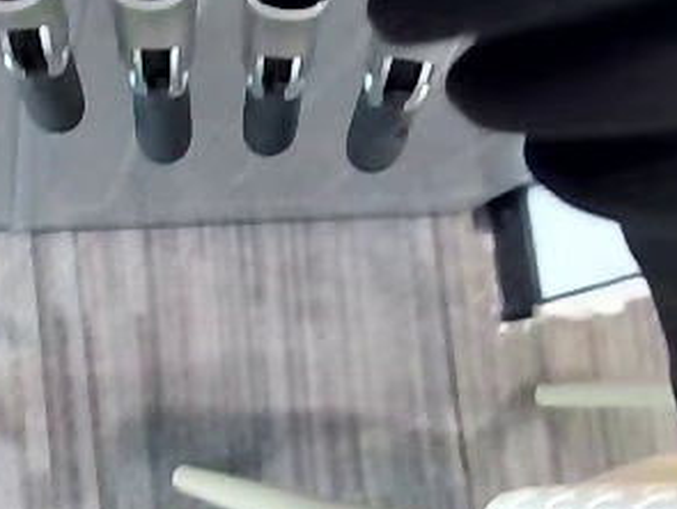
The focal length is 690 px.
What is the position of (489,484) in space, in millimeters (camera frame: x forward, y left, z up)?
(710, -154, -238)

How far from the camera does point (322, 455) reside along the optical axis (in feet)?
2.12

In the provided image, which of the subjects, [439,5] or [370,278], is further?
[370,278]

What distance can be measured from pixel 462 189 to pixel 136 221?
30.9cm

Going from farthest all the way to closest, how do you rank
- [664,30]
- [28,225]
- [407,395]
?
[407,395], [28,225], [664,30]

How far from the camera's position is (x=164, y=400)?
596 millimetres

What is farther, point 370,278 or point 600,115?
point 370,278

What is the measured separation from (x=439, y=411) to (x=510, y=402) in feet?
0.28

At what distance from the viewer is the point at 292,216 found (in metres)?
0.68

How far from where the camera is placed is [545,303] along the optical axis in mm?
762

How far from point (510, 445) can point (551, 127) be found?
72.2cm

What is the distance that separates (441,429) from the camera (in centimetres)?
70.5

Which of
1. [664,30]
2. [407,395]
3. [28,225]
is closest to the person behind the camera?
[664,30]

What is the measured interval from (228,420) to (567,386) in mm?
370

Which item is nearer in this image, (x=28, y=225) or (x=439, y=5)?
(x=439, y=5)

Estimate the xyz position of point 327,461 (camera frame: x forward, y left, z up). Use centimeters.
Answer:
(64.8, 1.1, -19.8)

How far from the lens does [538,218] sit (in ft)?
2.51

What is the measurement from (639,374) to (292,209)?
455 mm

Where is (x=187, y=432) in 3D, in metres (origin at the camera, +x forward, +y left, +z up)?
(0.598, 0.135, -0.158)

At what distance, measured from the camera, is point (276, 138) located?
0.547ft

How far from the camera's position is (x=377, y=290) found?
2.356ft

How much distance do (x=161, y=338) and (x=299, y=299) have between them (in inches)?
5.62

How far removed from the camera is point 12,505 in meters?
0.52
